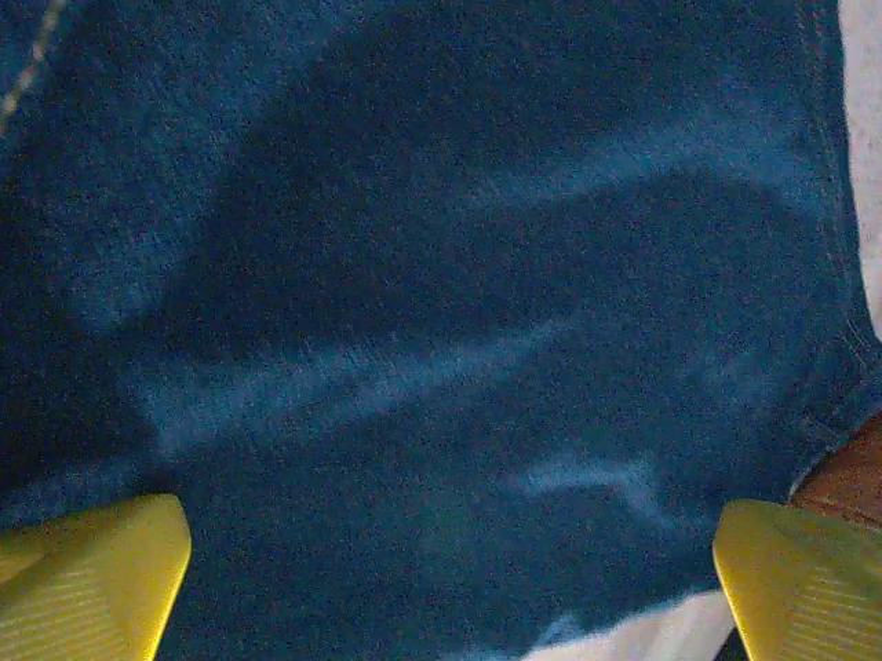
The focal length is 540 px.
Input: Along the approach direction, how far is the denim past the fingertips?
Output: 5 cm.
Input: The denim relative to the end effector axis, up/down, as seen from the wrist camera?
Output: Up: 2 cm.
